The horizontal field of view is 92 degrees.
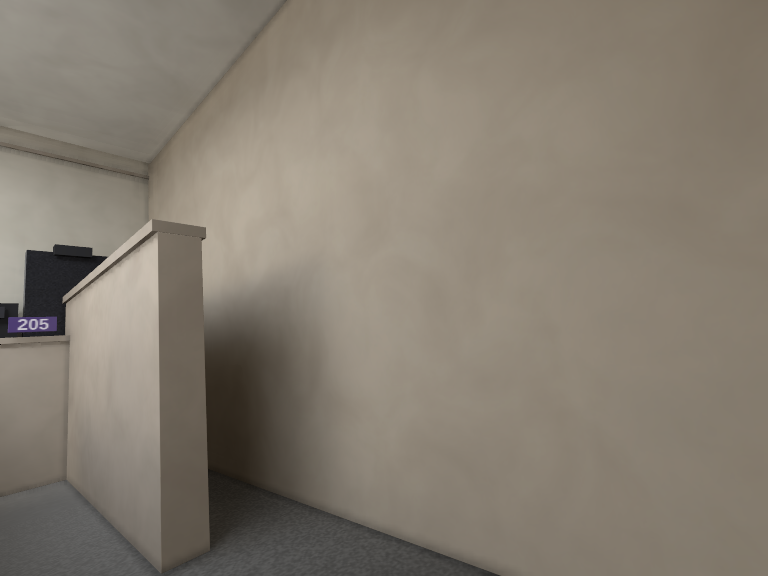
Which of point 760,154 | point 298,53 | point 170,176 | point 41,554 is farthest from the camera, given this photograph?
point 170,176

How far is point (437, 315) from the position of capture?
1313 mm

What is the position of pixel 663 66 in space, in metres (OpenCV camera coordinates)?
(0.680, -0.539, 0.904)

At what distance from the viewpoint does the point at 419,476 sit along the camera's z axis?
1337mm

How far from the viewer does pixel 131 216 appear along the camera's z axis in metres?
3.46

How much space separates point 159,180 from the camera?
340.0 cm

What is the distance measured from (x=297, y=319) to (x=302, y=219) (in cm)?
50.7

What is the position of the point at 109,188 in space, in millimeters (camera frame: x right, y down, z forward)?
(-2493, -904, 3372)

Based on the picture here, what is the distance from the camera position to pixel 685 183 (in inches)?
34.12

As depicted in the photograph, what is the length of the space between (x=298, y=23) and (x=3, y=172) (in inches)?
105.86

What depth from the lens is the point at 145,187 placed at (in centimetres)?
359.5

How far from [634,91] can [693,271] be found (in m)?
0.47

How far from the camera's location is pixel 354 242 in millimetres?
1616

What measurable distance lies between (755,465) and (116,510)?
2.31m

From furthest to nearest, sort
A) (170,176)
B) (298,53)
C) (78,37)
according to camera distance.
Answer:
(170,176)
(78,37)
(298,53)

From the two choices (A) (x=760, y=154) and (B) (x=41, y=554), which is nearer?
(A) (x=760, y=154)

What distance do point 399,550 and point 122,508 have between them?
1.26 metres

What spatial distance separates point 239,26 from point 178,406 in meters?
2.15

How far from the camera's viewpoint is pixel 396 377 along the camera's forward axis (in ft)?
4.68

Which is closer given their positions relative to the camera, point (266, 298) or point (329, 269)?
point (329, 269)

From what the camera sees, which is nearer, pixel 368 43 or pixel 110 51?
pixel 368 43

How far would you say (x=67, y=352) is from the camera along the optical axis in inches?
104.98

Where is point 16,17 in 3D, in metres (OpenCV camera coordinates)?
(-1.990, -1.465, 2.011)
